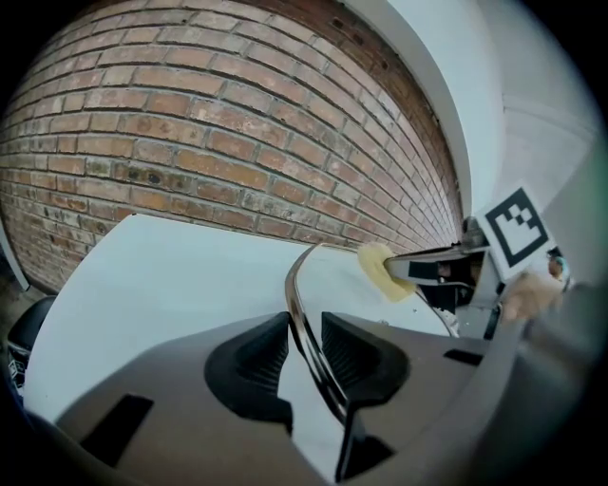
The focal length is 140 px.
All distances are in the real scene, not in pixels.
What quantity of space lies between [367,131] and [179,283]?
1.861 feet

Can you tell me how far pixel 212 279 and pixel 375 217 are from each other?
61.1 centimetres

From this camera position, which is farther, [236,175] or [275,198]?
[275,198]

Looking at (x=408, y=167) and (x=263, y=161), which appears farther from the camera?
(x=408, y=167)

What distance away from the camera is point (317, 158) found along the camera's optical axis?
1.179ft

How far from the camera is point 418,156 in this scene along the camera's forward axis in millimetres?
471

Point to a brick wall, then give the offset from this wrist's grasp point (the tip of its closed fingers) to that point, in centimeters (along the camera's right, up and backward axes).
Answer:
(219, 142), offset (-19.6, 28.1, -14.9)

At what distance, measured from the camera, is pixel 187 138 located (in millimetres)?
224

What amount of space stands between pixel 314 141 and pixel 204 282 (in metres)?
0.393

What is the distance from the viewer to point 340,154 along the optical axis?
37.3 cm

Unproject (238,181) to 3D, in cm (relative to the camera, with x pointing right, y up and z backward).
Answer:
(-16.0, 15.3, -32.4)

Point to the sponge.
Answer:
[377,270]

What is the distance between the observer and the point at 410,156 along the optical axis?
1.508 feet

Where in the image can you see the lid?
(347, 284)

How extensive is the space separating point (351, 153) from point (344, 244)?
348mm

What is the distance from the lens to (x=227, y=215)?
358mm

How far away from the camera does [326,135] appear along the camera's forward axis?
33.0cm

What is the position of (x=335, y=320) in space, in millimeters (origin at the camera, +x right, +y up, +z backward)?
(23, -55, -93)

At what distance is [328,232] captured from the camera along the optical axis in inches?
20.39
